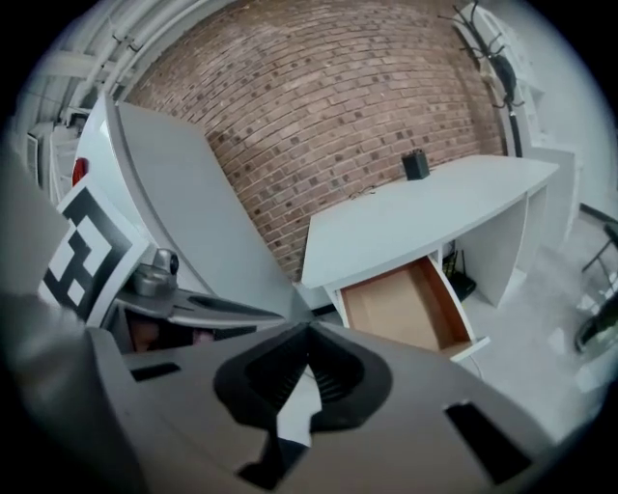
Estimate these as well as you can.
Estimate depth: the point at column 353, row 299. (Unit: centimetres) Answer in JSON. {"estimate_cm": 47.1}
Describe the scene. A wide, round-edged view shows a white desk against a brick wall, with a small dark box on top. A large pale panel or surface stands to the left, and a coat rack is at the upper right. A gripper fills the bottom of the view, with a black and white square marker at the left.
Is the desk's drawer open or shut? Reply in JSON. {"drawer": "open"}
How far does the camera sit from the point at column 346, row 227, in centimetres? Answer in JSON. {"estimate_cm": 46.1}
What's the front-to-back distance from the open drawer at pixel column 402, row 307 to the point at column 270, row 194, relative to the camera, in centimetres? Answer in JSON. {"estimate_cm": 38.1}
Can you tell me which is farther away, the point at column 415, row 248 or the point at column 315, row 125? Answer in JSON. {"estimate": "point at column 315, row 125"}
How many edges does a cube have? Twelve edges
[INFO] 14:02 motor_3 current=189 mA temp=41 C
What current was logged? The logged current was 189 mA.
